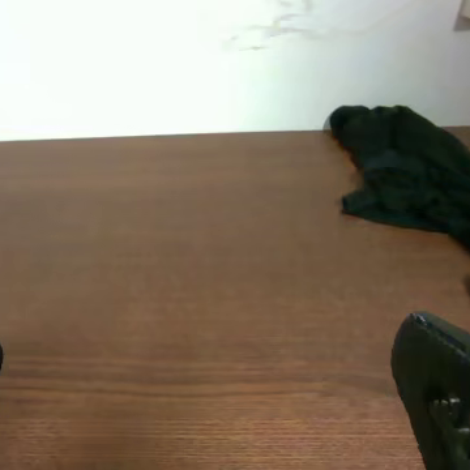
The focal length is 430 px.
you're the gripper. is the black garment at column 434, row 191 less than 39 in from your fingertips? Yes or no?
yes

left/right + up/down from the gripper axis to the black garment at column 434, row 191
9.7 in to the right, 2.8 in down

